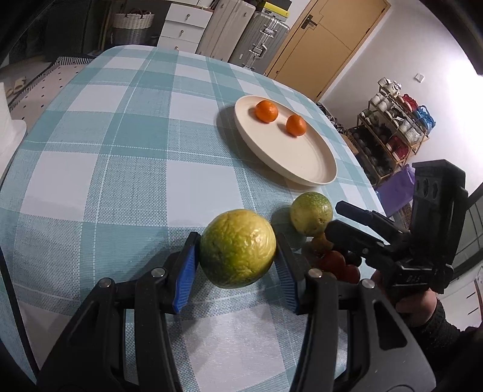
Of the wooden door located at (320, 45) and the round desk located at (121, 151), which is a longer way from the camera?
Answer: the wooden door
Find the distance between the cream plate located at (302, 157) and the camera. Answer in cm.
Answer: approx. 31 centimetres
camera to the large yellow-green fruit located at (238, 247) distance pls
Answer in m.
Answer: approx. 0.10 metres
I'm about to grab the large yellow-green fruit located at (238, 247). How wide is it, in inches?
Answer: approx. 2 inches
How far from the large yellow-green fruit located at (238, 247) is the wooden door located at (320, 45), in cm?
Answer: approx. 306 centimetres
